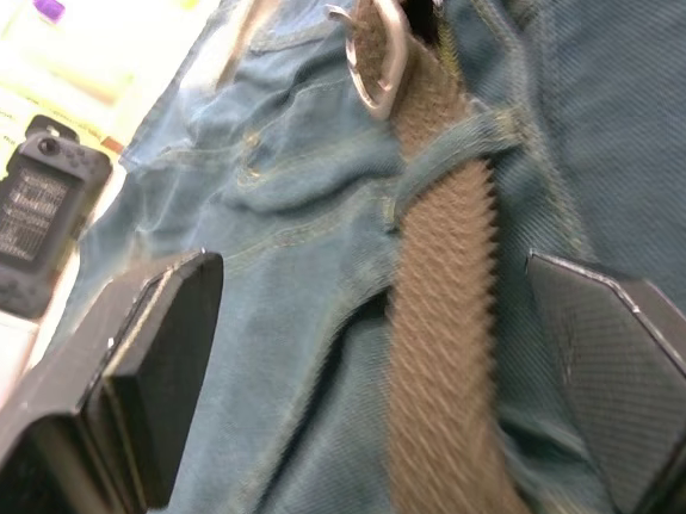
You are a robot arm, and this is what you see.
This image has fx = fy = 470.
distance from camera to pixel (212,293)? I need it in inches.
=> I'd estimate 3.9 inches.
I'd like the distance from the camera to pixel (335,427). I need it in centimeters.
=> I'd estimate 12.3 centimeters.
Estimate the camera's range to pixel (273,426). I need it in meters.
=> 0.157 meters or so.
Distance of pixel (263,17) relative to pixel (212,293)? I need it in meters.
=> 0.352 meters
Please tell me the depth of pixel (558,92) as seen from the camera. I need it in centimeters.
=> Depth: 11.6 centimeters.
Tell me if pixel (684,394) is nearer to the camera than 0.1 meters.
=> Yes
